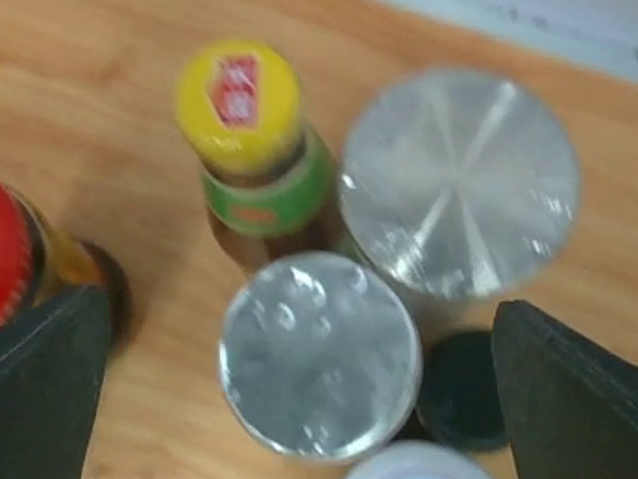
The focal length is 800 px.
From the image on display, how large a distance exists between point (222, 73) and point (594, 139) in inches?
9.61

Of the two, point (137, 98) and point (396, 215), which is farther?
point (137, 98)

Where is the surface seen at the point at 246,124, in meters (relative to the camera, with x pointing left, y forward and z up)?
(0.018, 0.198, 0.029)

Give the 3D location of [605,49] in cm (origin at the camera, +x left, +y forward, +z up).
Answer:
(-14.9, 41.5, 10.0)

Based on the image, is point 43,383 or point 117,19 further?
point 117,19

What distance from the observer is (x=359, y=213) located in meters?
0.228

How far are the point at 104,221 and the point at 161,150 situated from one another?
0.045m

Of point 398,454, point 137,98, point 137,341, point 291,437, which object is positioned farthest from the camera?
point 137,98

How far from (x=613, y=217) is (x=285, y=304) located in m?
0.212

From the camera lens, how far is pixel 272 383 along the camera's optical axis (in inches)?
8.77

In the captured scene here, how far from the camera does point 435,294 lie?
8.76 inches

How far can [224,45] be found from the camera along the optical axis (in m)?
0.202

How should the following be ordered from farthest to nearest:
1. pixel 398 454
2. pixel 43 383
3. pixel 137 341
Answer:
pixel 137 341, pixel 398 454, pixel 43 383

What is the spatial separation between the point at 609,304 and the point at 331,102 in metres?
0.163

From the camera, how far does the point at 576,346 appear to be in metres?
0.113

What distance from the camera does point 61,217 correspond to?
0.395 meters

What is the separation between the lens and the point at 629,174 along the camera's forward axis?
0.382m

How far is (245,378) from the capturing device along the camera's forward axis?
22.4 centimetres

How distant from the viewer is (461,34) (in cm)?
40.4

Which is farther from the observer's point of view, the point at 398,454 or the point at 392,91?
the point at 398,454

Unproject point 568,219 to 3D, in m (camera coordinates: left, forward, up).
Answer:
(-0.069, 0.224, 0.006)

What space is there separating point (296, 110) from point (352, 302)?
5.8 centimetres

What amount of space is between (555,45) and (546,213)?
0.731 feet
